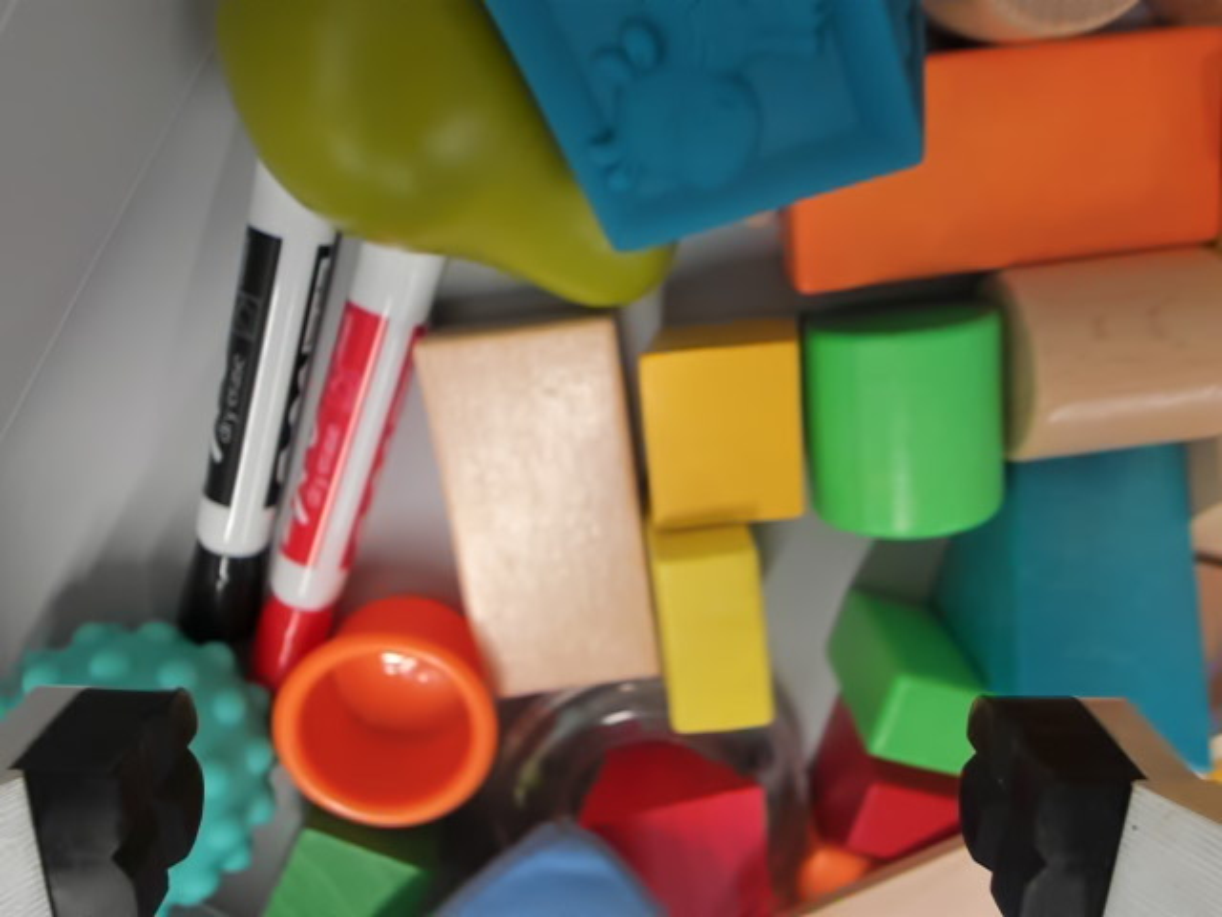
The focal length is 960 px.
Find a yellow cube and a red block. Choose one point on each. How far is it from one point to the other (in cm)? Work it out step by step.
Yellow cube: at (718, 383), depth ≈ 20.4 cm
Red block: at (884, 810), depth ≈ 23.3 cm
Difference in the image plane ≈ 10.9 cm
Depth difference = 23.3 - 20.4 = 2.9 cm
Total distance = √(difference in the image plane² + depth difference²) = √(10.9² + 2.9²) = 11.3 cm
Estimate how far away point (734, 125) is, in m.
0.15
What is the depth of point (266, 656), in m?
0.24
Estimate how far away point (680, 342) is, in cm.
21.0
